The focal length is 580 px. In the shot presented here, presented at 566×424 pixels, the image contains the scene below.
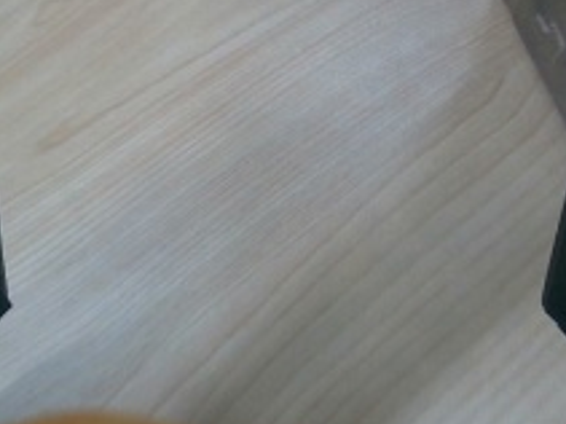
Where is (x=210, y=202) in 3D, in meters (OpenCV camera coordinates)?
(-0.026, -0.003, 0.207)

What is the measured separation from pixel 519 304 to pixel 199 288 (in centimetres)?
10.1

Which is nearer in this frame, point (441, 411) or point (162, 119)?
point (441, 411)

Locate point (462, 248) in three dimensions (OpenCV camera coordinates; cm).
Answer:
(5.8, 1.1, 19.8)

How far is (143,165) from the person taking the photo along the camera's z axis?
0.21 metres

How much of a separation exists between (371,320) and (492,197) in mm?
59

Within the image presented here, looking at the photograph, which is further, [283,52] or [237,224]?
[283,52]

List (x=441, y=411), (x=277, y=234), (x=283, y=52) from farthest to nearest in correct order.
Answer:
(x=283, y=52) → (x=277, y=234) → (x=441, y=411)

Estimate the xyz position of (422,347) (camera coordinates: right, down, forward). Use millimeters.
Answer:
(42, 41, 188)

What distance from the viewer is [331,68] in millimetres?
223

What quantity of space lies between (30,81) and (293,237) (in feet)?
0.42

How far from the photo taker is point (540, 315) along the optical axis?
190 millimetres

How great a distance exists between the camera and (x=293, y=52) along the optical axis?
22.7 centimetres

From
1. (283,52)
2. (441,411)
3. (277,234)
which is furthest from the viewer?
(283,52)

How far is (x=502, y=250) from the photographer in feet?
0.65

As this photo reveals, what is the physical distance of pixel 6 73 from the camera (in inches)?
9.10

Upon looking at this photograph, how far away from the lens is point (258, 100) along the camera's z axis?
0.22m

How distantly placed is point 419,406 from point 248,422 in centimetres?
5.2

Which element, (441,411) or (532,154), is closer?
(441,411)

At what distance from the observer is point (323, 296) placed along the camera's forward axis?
19.4cm

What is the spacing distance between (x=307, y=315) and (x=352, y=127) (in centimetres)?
7.0

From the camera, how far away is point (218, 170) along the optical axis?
211 millimetres

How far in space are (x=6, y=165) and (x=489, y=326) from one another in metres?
0.18
